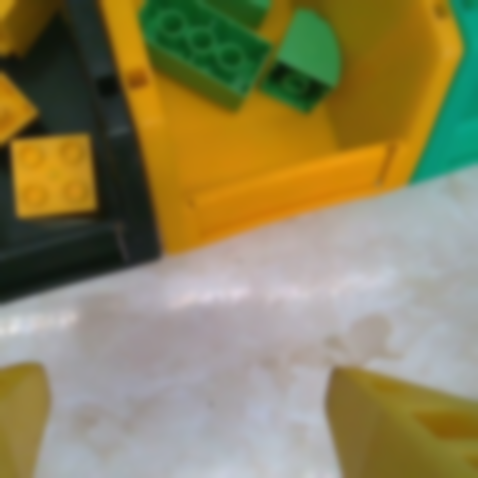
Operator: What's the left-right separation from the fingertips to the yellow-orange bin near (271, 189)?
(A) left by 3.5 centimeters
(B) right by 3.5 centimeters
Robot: (B)
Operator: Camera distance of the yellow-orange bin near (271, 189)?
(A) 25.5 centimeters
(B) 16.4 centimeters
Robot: (B)
